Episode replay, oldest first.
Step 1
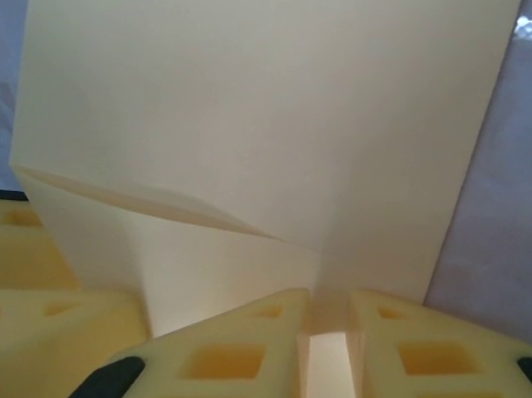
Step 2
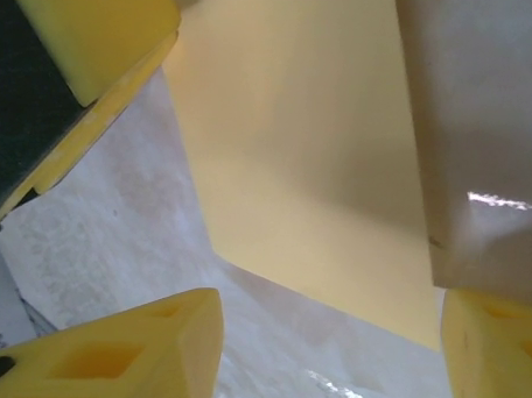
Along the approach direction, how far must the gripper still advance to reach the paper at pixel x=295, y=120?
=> 37 millimetres
